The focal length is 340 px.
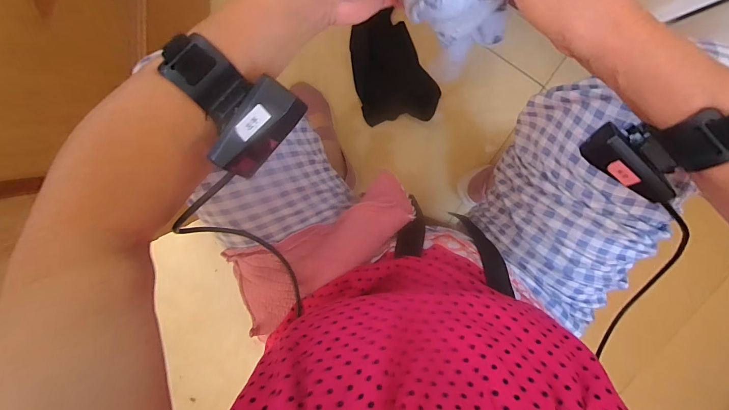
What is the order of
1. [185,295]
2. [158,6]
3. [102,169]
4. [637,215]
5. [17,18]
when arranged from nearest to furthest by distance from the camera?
[102,169] < [637,215] < [17,18] < [158,6] < [185,295]

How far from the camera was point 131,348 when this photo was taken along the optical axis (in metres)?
0.21

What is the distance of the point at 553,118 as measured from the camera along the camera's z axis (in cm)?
36.0

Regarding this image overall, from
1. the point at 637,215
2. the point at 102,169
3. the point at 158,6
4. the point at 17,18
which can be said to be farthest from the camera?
the point at 158,6

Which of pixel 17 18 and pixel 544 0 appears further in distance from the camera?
pixel 17 18

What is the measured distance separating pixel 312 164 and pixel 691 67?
31.0 centimetres

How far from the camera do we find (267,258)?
361 mm

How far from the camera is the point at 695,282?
787mm

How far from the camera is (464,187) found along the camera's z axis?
2.360ft

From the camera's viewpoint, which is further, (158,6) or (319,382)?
(158,6)

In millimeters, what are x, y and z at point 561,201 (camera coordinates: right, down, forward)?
(197, -4, 341)

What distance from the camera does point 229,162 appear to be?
0.742 feet

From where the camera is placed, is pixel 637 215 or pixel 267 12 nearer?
pixel 267 12

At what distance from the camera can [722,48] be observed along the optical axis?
27.0cm

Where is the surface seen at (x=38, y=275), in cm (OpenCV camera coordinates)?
(-19.2, 4.1, 20.1)

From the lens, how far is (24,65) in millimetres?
373

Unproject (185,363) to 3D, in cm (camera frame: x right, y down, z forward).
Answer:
(-46.2, 40.9, 87.8)

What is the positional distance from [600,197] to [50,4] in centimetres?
62.6

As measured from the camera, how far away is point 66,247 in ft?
0.69

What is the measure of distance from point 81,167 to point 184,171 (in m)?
0.06

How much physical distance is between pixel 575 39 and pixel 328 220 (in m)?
0.29

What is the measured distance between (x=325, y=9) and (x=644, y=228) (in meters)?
0.34

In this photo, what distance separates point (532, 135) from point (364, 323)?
283mm
